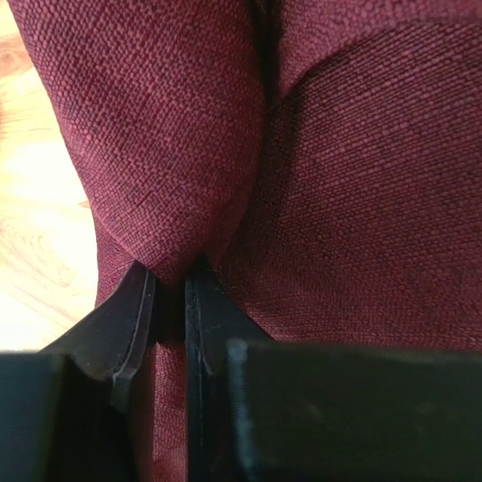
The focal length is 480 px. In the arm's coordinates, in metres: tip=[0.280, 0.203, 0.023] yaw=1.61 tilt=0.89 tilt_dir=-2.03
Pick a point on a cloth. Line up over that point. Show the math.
Cloth: at (356, 115)
Going straight down, the gripper lands at: (188, 256)
Error right in the image ≈ 0.047 m
Error up in the image ≈ 0.057 m
Image right, in the arm's axes = (cos(yaw), sin(yaw)) = (cos(1.61), sin(1.61)) = (-0.039, 0.999)
Image up, in the arm's axes = (-sin(yaw), cos(yaw)) = (-0.999, -0.039)
Move = error right * image right + error up * image up = 0.047 * (-0.039, 0.999) + 0.057 * (-0.999, -0.039) = (-0.059, 0.045) m
New position = tip + move = (0.280, 0.203) + (-0.059, 0.045) = (0.221, 0.248) m
Length of the move = sqrt((-0.059)^2 + 0.045^2) = 0.074 m
Lined up already (within 0.02 m)? 0.074 >= 0.02, so no
